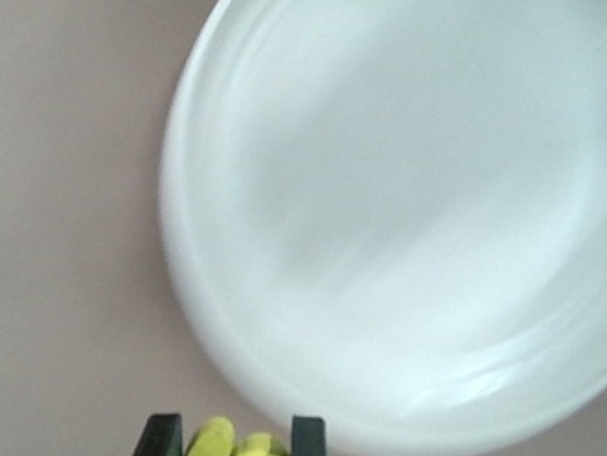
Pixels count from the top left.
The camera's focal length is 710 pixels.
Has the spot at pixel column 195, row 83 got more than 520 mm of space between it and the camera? no
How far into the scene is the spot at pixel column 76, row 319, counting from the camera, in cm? approximately 24 cm
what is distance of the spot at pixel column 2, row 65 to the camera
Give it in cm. approximately 22 cm
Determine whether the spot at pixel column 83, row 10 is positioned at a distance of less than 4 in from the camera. no
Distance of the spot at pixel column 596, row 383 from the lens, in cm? approximately 28 cm
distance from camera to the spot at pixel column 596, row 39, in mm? approximately 251 mm
